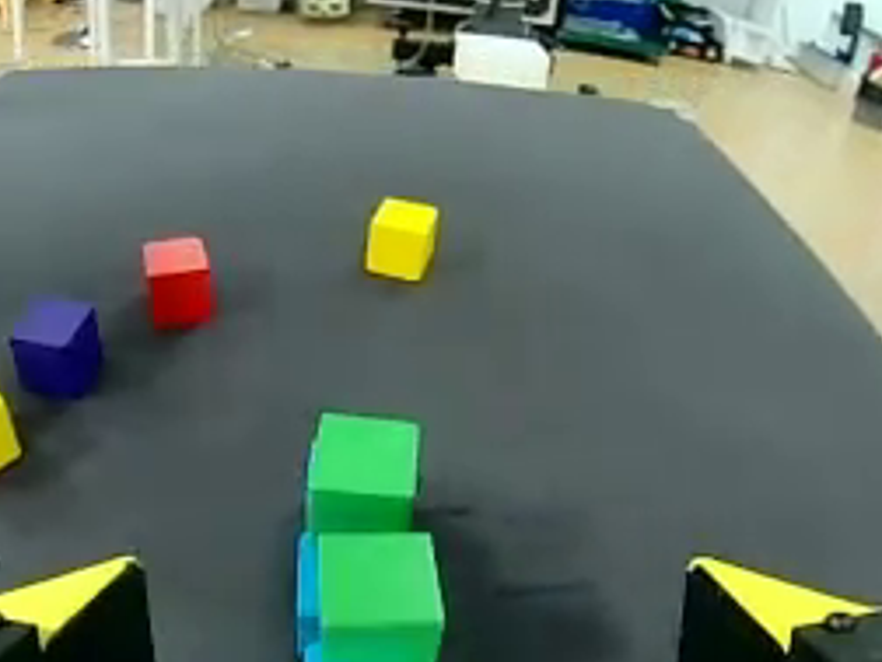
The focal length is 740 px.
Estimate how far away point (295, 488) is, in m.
0.271
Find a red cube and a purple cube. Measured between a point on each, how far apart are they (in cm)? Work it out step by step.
Red cube: at (183, 299), depth ≈ 33.2 cm
Purple cube: at (57, 338), depth ≈ 27.5 cm
Difference across the image ≈ 4.0 cm
Depth difference = 33.2 - 27.5 = 5.7 cm
Total distance = sqrt(difference across the image^2 + depth difference^2) = sqrt(4.0^2 + 5.7^2) = 7.0 cm
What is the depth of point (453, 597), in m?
0.240
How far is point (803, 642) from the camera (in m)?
0.068
